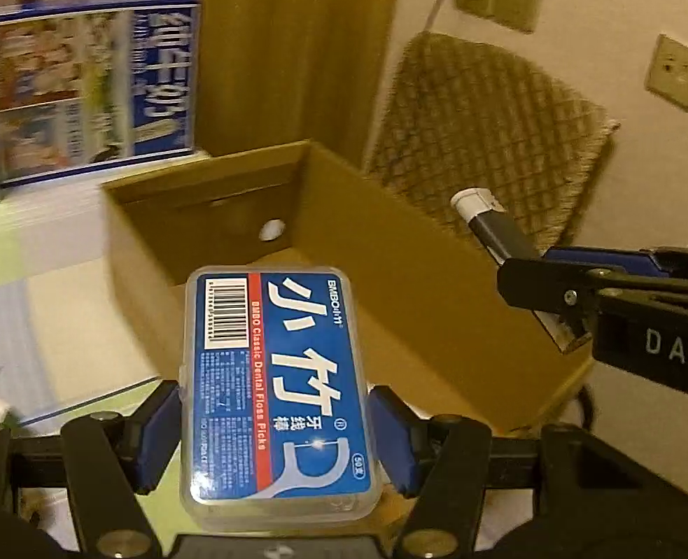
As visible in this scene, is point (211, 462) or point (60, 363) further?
point (60, 363)

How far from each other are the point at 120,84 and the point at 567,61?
65.8 centimetres

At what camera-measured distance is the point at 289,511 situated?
0.12m

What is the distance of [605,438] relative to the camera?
870 mm

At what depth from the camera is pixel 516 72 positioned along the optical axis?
74.5cm

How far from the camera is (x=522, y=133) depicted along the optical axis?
761mm

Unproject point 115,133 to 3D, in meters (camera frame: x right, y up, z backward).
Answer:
(-0.291, 0.189, -0.608)

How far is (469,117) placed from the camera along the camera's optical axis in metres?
0.82

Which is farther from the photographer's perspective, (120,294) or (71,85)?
(71,85)

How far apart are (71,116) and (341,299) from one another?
55.8 centimetres

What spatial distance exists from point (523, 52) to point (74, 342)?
2.545 feet

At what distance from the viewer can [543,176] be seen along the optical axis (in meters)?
0.75

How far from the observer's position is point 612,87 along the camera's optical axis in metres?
0.68

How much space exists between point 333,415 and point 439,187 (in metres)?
0.81

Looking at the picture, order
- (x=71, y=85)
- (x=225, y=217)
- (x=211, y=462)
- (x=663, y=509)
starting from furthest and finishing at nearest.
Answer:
(x=71, y=85) > (x=225, y=217) > (x=211, y=462) > (x=663, y=509)

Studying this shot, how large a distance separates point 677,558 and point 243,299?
0.424ft

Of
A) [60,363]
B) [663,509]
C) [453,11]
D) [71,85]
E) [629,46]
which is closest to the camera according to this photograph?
[663,509]

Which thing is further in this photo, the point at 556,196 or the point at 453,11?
the point at 453,11

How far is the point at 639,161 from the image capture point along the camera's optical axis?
691mm

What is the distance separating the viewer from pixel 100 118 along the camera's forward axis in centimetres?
58.3

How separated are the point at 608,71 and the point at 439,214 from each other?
391 mm

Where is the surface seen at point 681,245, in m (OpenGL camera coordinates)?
(0.517, 0.047, -0.675)

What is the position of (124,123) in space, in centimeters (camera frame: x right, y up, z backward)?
(-27.8, 20.1, -60.6)
